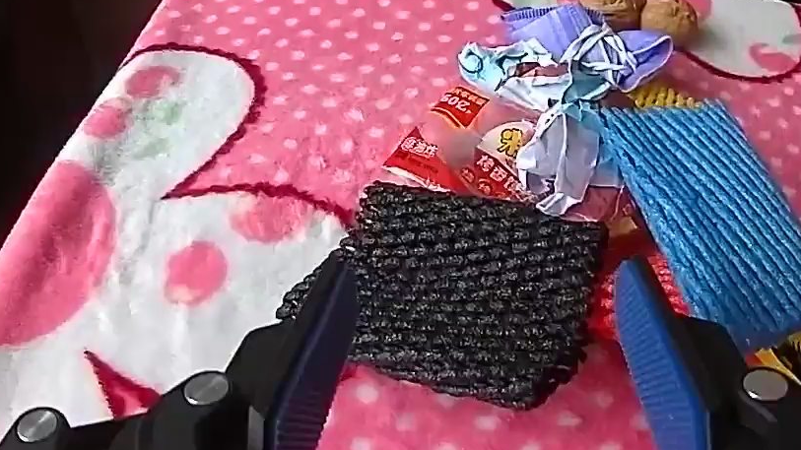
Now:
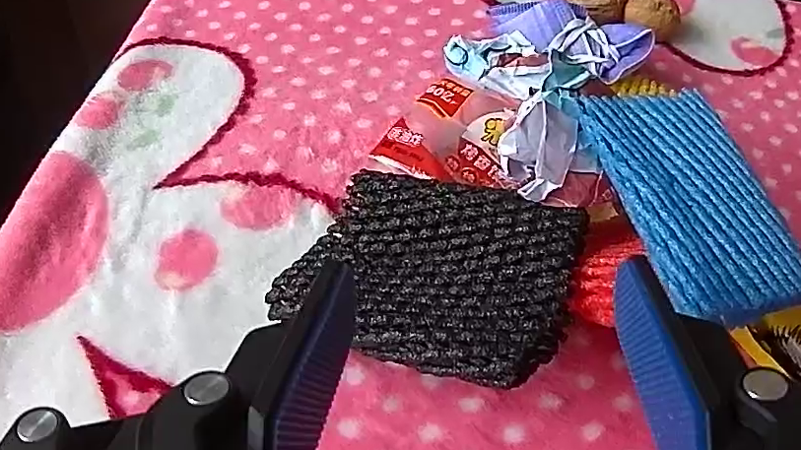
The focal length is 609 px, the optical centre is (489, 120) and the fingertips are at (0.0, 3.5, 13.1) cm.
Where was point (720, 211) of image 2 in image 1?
[745, 228]
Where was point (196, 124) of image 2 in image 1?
[204, 133]
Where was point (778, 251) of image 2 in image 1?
out of view
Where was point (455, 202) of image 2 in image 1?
[471, 215]
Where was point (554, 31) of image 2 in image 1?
[570, 37]
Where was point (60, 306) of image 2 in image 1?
[67, 320]
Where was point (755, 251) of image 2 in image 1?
[780, 269]
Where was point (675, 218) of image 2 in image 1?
[700, 236]
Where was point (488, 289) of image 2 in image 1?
[506, 307]
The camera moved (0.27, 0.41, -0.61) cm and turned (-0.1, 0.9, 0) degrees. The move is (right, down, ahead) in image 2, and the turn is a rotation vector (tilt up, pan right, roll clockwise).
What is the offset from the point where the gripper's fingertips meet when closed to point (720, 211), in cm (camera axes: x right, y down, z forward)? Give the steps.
In image 1: (745, 228)
Lens distortion: too large to triangulate
Depth ≈ 17.0 cm
Right of the camera ≈ 6.9 cm
Down from the camera ≈ 2.7 cm
Offset = (right, down, depth) − fingertips = (6.9, 2.7, 17.0) − (0.0, 3.5, 13.1) = (6.9, -0.8, 3.9) cm
Would the fingertips close on that exact spot? no
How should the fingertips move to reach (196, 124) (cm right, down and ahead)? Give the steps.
In image 1: (204, 133)
Lens distortion: too large to triangulate
Depth ≈ 29.3 cm
Right of the camera ≈ -15.3 cm
Down from the camera ≈ 0.2 cm
Offset = (right, down, depth) − fingertips = (-15.3, 0.2, 29.3) − (0.0, 3.5, 13.1) = (-15.3, -3.3, 16.2) cm
Would the fingertips close on that exact spot? no
